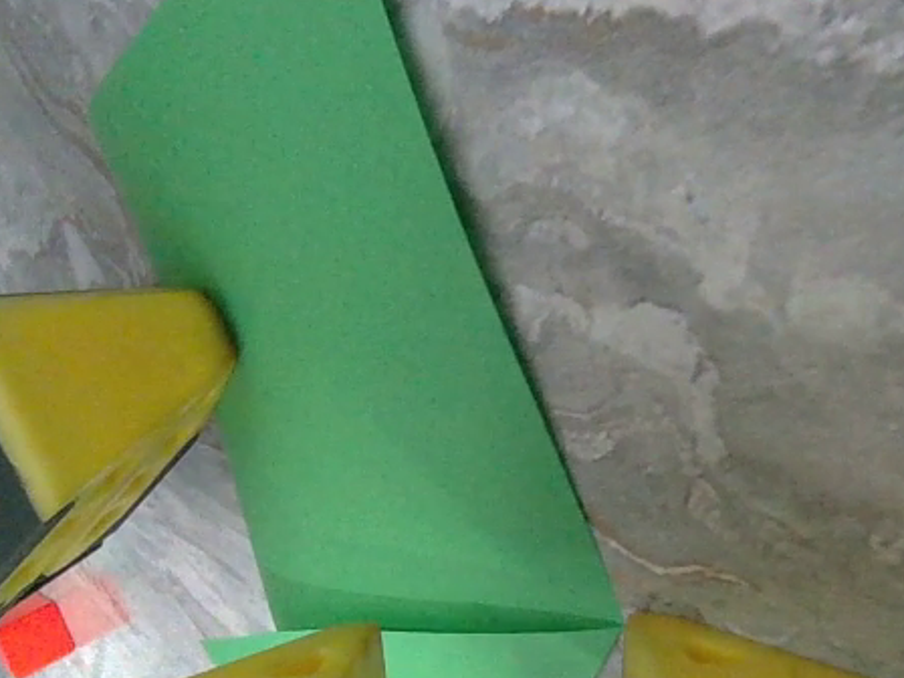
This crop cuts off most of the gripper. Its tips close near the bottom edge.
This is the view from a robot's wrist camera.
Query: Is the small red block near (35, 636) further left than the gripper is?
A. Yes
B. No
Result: A. Yes
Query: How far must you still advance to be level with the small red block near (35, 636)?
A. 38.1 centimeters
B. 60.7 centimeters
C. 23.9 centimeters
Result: C. 23.9 centimeters
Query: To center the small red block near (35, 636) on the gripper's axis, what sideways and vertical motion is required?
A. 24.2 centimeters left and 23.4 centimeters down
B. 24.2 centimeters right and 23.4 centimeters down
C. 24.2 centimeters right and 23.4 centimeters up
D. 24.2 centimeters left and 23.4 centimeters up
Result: A. 24.2 centimeters left and 23.4 centimeters down
